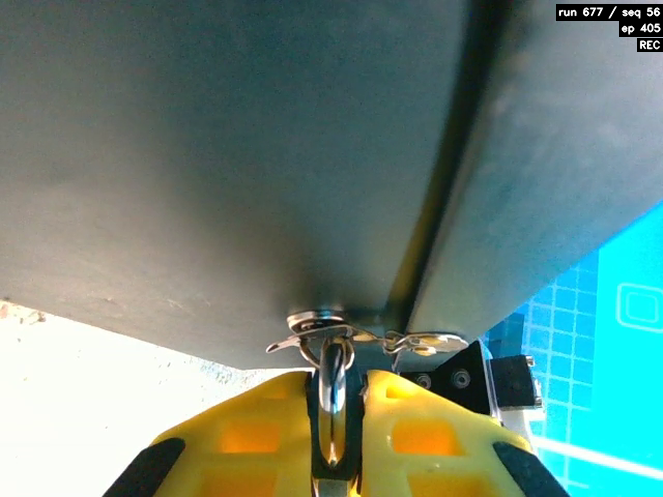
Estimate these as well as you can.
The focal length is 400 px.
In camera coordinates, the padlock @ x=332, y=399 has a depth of 7 cm.
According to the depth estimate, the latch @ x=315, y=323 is 8 cm from the camera.
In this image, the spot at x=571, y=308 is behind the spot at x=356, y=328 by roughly 60 cm.
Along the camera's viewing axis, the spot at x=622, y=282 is 68 cm out.
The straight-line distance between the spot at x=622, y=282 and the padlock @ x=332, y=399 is 79 cm.
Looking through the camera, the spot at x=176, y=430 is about 7 cm away.
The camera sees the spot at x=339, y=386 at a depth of 7 cm.
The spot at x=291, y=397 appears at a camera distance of 8 cm.
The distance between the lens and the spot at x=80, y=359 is 12 cm.
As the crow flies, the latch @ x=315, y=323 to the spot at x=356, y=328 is 1 cm.
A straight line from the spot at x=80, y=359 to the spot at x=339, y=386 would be 9 cm long.
